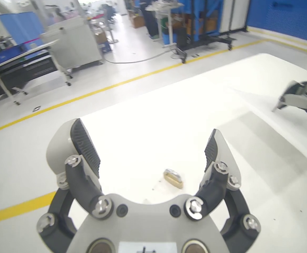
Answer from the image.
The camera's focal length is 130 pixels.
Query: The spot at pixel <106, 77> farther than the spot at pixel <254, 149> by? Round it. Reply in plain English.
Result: Looks like 81 in.
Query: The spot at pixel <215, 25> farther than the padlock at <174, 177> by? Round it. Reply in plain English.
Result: Looks like 90 in.
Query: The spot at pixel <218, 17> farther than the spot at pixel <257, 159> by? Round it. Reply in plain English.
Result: Looks like 85 in.
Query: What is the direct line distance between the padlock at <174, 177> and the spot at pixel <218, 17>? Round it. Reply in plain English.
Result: 137 in
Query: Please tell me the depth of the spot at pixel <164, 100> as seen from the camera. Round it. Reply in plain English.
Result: It's about 19 in away.
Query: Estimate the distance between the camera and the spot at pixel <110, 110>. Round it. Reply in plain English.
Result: Roughly 19 in.
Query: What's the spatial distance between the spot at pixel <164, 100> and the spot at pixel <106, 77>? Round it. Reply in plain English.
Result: 90 in
